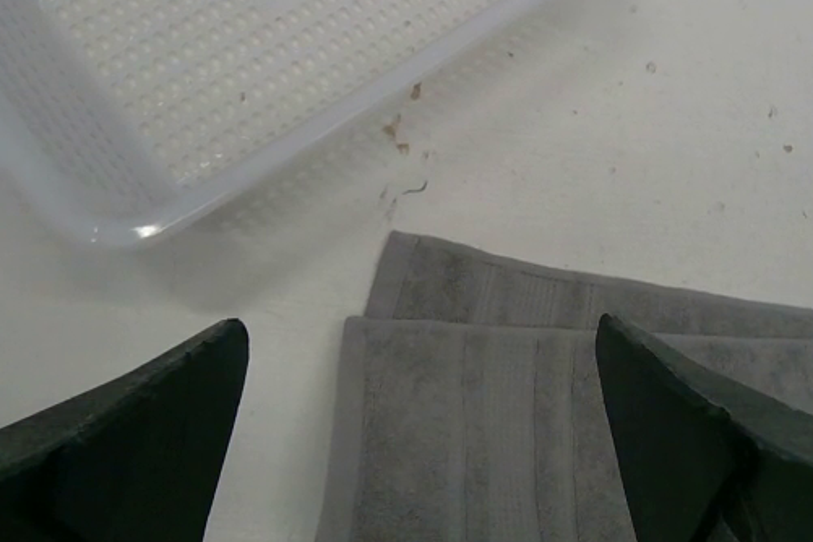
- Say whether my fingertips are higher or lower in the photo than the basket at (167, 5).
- lower
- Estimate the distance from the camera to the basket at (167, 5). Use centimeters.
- 39.3 cm
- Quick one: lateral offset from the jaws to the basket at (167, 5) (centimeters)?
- 17.2 cm to the left
